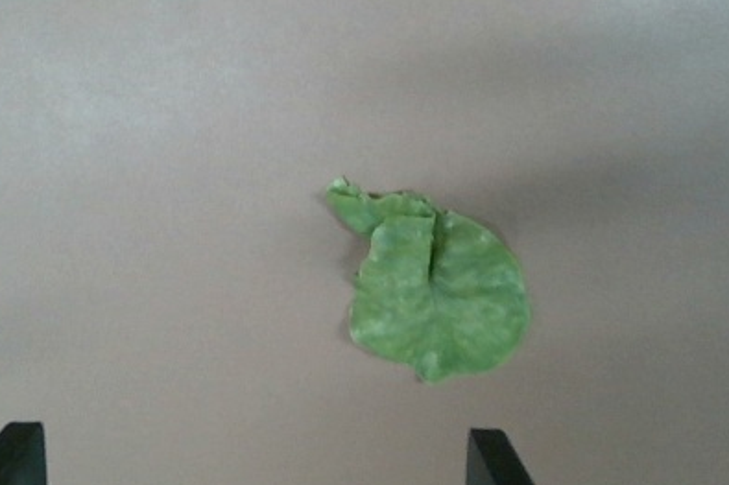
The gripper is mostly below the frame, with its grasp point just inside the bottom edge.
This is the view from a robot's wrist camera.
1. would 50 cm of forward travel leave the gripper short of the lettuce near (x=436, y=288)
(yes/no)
No.
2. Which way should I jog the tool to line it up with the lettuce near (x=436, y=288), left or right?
Right.
